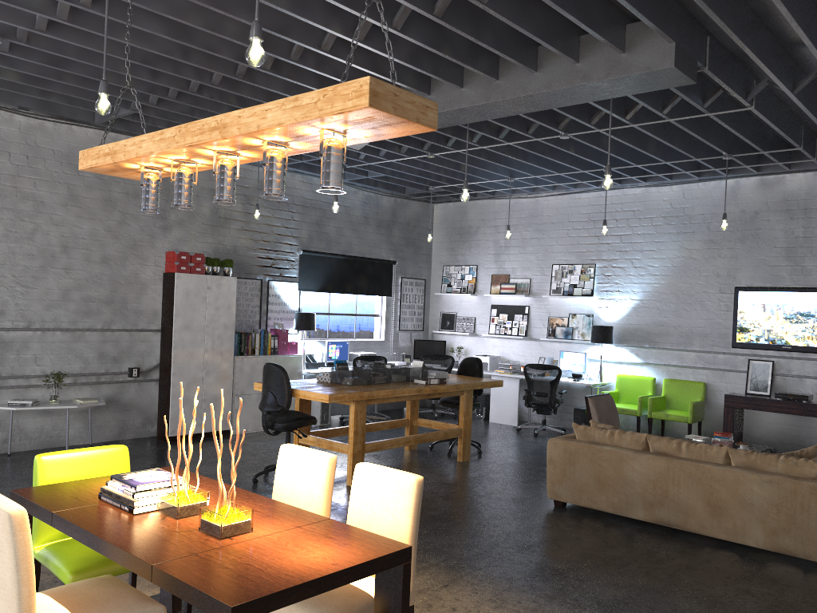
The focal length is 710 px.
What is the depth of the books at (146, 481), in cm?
328.0
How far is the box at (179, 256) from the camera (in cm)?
866.2
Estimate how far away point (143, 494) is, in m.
3.27
